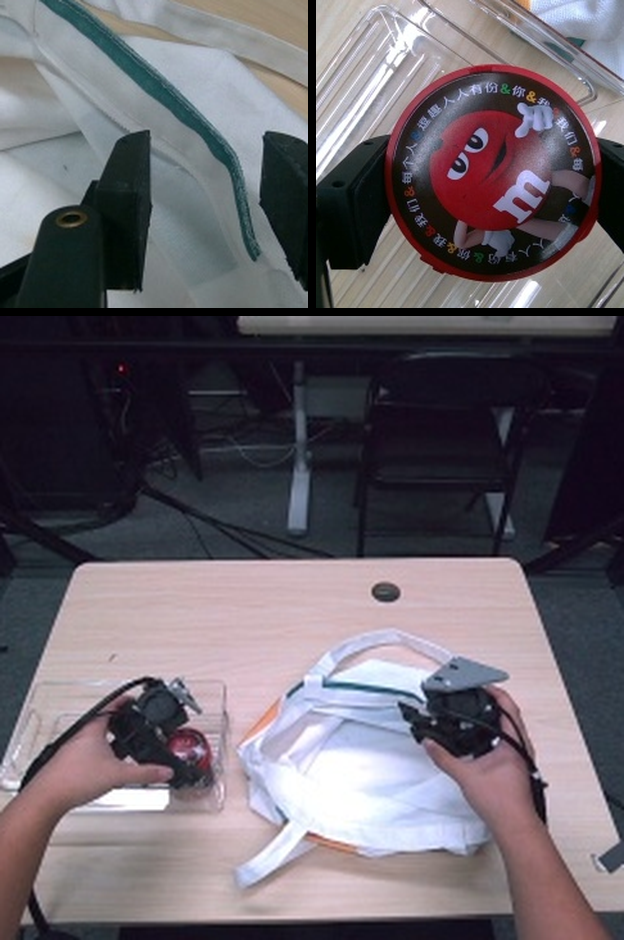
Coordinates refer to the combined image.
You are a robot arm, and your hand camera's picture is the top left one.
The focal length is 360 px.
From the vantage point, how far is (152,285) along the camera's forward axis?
0.190 meters

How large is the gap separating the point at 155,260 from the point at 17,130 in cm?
10.8

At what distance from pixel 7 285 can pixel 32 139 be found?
0.164 meters

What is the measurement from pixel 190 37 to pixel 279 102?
10.3cm

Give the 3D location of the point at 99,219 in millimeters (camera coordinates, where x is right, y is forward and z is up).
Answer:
(-10, 71, -12)

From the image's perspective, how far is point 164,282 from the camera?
7.54 inches

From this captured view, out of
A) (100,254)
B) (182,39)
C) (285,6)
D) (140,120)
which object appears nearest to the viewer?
(100,254)

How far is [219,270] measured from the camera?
145mm

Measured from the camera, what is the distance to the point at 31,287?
55 mm

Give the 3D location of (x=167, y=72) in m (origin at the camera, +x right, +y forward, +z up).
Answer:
(0.008, 0.208, 0.047)

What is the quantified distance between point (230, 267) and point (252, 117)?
80 millimetres

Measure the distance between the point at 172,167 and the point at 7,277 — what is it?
0.327ft

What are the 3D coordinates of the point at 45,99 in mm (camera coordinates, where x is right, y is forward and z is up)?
(-62, 210, 32)

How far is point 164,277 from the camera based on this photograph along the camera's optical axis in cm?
19.3

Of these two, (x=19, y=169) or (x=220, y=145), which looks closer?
(x=220, y=145)

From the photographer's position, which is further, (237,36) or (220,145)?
(237,36)

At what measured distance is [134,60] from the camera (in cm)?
14.1

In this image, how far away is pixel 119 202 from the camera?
73 millimetres

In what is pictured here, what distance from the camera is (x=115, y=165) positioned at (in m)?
0.083

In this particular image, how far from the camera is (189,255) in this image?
0.488ft

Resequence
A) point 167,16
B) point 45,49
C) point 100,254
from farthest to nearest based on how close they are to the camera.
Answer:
point 167,16, point 45,49, point 100,254

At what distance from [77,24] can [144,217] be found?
109 millimetres

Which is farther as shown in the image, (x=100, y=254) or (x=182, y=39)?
(x=182, y=39)
